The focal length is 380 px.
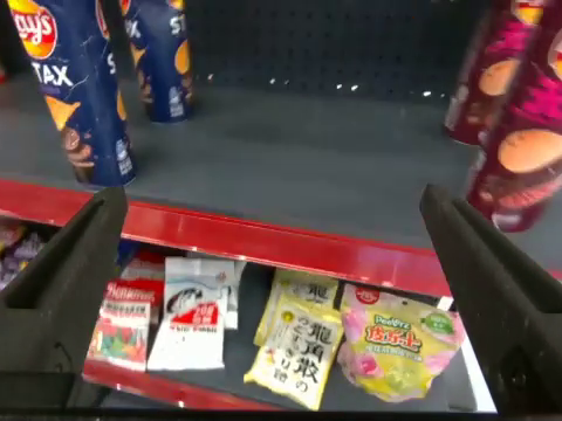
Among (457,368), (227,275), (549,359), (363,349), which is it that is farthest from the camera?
(457,368)

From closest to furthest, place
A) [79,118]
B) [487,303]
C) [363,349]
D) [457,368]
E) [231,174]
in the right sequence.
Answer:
[487,303] < [79,118] < [231,174] < [363,349] < [457,368]

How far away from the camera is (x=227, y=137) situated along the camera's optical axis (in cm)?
48.3

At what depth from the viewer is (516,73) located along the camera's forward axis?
29.3 cm

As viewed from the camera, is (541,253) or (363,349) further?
(363,349)

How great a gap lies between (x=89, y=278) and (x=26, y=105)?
1.967ft

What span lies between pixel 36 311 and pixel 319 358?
67.2cm

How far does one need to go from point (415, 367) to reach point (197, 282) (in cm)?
40.9

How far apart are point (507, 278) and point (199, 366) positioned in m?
0.667

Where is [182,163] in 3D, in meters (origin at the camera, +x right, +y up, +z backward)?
(-0.113, 0.054, -0.432)

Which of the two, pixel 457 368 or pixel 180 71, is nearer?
pixel 180 71

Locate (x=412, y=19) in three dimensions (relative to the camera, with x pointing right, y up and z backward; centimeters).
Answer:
(17.0, 24.9, -51.9)

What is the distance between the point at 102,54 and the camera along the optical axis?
11.97 inches

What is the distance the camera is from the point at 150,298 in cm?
72.5

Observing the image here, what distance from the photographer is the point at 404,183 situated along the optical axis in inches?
16.49

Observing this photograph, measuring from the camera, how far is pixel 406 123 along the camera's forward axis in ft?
1.720

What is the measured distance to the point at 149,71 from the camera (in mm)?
476

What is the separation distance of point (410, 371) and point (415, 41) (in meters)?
0.484

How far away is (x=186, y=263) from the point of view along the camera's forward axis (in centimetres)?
77.4

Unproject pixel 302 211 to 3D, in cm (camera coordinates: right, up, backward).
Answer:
(2.1, -0.1, -37.5)

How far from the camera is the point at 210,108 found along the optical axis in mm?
551

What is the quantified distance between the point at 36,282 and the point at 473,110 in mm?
476

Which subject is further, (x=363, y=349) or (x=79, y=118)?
(x=363, y=349)
